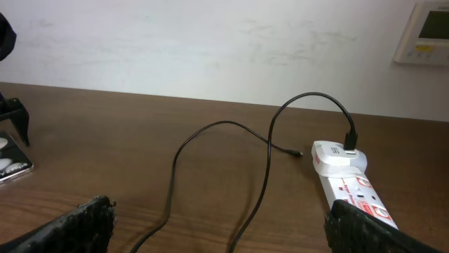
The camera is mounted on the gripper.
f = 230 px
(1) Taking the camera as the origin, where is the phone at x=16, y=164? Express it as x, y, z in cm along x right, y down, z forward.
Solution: [-32.8, 6.2, 35.9]
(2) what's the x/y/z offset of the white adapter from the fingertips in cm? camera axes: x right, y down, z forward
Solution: [17.2, 2.2, 23.5]
